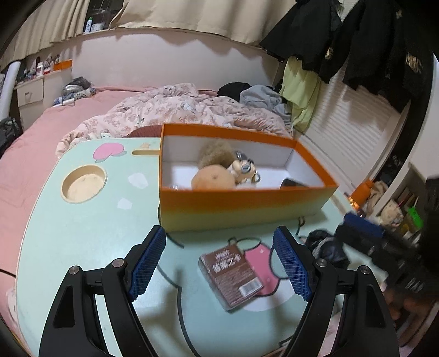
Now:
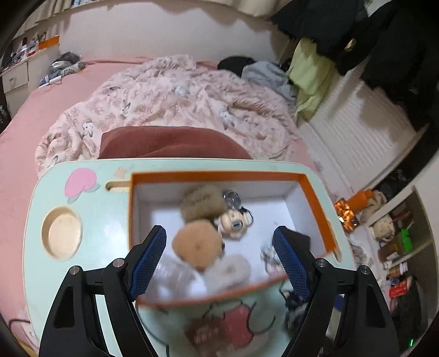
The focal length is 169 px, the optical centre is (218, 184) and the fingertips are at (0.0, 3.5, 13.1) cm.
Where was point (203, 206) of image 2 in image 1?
[217, 151]
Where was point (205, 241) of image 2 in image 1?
[220, 174]
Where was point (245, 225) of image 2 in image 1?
[253, 173]
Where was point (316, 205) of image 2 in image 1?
[312, 161]
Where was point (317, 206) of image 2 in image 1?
[314, 161]
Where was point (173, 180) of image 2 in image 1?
[194, 134]
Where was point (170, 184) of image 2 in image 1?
[191, 138]
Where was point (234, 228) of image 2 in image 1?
[244, 171]
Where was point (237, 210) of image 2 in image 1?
[245, 160]
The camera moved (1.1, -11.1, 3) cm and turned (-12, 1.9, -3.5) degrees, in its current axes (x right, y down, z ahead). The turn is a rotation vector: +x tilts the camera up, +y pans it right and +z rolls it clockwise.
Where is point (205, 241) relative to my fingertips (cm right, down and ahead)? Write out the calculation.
Same point in image 1: (220, 174)
Lens distortion: small
Corrected for the turn = (220, 174) rotated by (12, -1.9, 3.5) degrees = (216, 137)
Parallax in y = 137 - 241 = -104 px
Pixels from centre = 137 - 184 = -47 px
Depth = (focal length * move down - pixels from centre * move ahead) / parallax = (169 * (-11.1) - (-47) * 3) / (-104) = (-1875.9 - (-141)) / (-104) = -1734.9 / (-104) = 16.7 cm
Right of the camera ~ -1.4 cm
Down from the camera ~ 5.9 cm
Offset = (right, down, depth) - fingertips = (-1.4, 5.9, 16.7) - (0.0, 3.5, 13.1) = (-1.4, 2.4, 3.6) cm
Would closing now pinch that exact spot? no
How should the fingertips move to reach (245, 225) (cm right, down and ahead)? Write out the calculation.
Same point in image 1: (253, 173)
Lens distortion: small
Corrected for the turn = (253, 173) rotated by (12, -1.9, 3.5) degrees = (250, 139)
Parallax in y = 139 - 225 = -86 px
Pixels from centre = 139 - 184 = -45 px
Depth = (focal length * move down - pixels from centre * move ahead) / parallax = (169 * (-11.1) - (-45) * 3) / (-86) = (-1875.9 - (-135)) / (-86) = -1740.9 / (-86) = 20.2 cm
Right of the camera ~ 3.4 cm
Down from the camera ~ 5.0 cm
Offset = (right, down, depth) - fingertips = (3.4, 5.0, 20.2) - (0.0, 3.5, 13.1) = (3.4, 1.5, 7.1) cm
Would closing now pinch that exact spot? no
